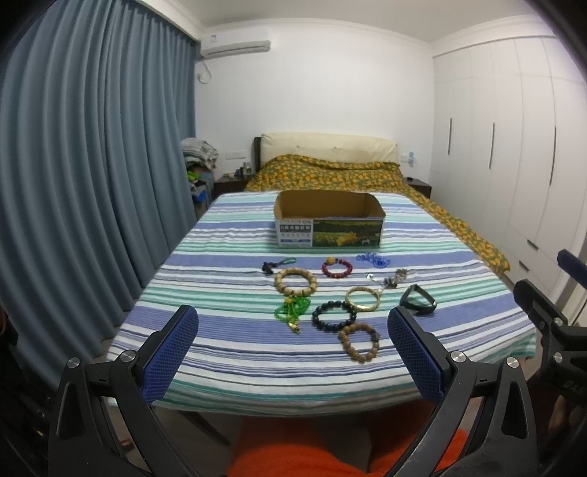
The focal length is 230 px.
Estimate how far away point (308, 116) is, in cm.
238.3
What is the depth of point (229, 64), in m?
2.040
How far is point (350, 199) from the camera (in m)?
0.711
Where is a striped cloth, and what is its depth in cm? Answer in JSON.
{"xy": [245, 363], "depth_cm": 28.9}
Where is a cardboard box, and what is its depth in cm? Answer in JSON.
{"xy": [349, 209], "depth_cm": 72.9}
